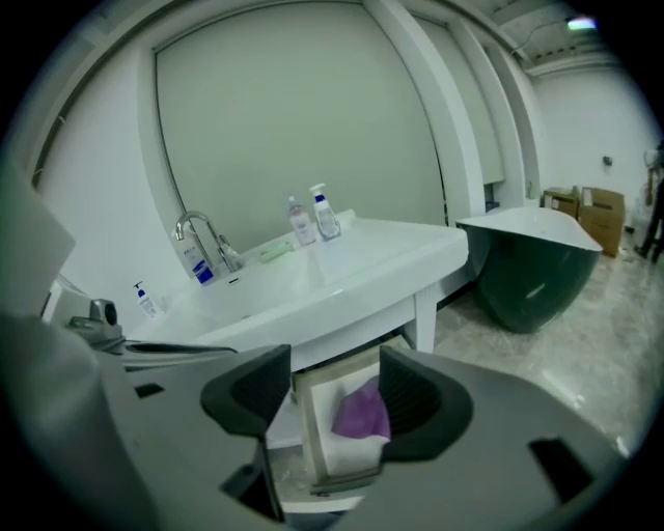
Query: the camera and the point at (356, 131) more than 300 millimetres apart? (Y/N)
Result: Y
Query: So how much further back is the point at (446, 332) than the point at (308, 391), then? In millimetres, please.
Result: about 499 millimetres
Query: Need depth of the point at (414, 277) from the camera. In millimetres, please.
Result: about 173 millimetres
